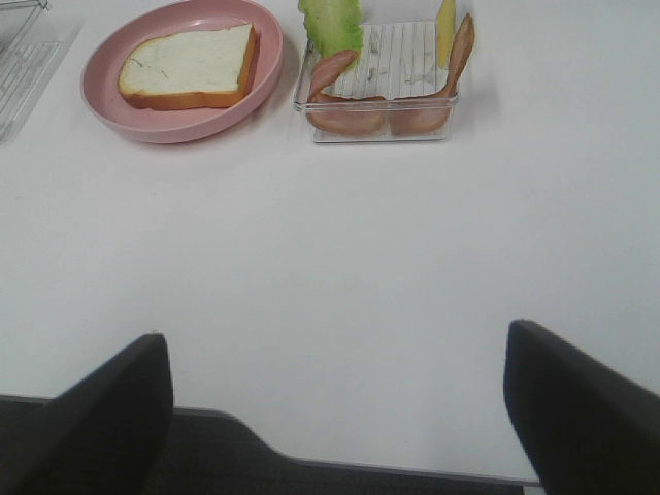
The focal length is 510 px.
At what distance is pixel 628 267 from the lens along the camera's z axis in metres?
0.34

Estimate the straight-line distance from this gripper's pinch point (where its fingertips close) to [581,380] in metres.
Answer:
0.05

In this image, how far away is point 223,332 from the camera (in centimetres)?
36.4

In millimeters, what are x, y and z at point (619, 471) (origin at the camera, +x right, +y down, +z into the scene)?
(43, 36, 78)

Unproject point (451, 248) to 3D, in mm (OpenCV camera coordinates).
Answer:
(87, 14, 373)

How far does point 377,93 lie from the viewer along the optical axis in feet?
1.58

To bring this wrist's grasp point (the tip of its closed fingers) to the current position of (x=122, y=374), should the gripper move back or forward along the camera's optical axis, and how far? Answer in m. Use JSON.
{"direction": "back", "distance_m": 0.024}

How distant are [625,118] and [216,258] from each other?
13.49 inches

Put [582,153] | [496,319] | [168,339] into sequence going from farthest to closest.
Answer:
[582,153]
[168,339]
[496,319]

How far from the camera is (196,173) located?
0.46 metres

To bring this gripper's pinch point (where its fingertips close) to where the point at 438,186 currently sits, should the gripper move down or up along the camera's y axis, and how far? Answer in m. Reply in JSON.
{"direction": "up", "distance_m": 0.065}

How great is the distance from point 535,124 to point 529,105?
0.071 feet

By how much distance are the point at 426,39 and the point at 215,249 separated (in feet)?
0.97

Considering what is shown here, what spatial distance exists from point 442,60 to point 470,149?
0.365 ft

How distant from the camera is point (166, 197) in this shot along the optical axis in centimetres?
44.4

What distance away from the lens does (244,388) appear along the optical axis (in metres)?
0.34

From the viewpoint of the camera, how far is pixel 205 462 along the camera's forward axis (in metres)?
0.32

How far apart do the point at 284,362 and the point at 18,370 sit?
19.4 cm

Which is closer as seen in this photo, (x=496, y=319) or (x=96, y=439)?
(x=96, y=439)

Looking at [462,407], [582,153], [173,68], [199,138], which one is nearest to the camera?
[462,407]

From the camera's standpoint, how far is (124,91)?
0.50 meters

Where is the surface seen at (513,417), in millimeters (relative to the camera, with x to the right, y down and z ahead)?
(41, 42, 117)

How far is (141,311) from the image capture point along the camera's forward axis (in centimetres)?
38.3

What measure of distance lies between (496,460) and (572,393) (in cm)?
23.3

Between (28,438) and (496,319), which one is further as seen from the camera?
(496,319)

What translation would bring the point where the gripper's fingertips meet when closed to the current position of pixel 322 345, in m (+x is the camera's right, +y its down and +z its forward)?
(-0.006, 0.048, 0.227)

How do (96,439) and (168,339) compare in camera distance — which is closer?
(96,439)
